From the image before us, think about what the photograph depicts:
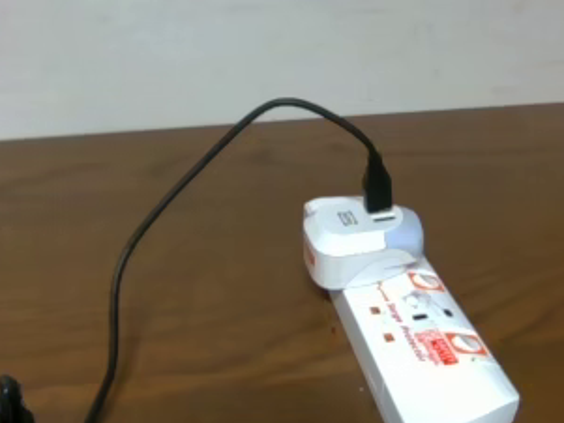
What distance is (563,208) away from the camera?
1.562ft

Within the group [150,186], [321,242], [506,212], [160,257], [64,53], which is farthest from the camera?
[64,53]

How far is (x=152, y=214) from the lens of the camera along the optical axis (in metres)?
0.457

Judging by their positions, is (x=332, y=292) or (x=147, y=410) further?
(x=332, y=292)

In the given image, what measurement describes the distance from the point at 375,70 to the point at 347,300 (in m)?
0.348

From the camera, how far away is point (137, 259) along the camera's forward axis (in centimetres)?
42.3

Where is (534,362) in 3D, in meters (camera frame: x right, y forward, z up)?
(0.143, 0.334, -0.085)

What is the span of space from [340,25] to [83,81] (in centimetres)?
25.0

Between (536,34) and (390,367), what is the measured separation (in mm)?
482

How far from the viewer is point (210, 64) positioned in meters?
0.592

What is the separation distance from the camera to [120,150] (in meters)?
0.571

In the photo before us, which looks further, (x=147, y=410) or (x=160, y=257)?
(x=160, y=257)

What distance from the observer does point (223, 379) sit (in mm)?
327

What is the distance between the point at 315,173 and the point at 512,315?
0.730ft

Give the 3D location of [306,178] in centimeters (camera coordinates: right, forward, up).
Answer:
(2.2, 52.2, 2.8)

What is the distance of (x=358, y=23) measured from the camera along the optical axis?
595 millimetres

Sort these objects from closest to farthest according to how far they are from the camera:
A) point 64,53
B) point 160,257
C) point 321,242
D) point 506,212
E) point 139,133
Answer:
point 321,242, point 160,257, point 506,212, point 64,53, point 139,133

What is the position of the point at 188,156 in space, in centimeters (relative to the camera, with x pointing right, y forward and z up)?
(-8.5, 56.3, 5.1)

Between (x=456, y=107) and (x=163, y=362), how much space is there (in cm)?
45.7

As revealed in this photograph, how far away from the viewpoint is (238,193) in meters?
0.500

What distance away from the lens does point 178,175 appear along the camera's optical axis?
0.530m

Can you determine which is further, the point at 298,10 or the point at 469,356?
the point at 298,10

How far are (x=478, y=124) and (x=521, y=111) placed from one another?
7.0 cm
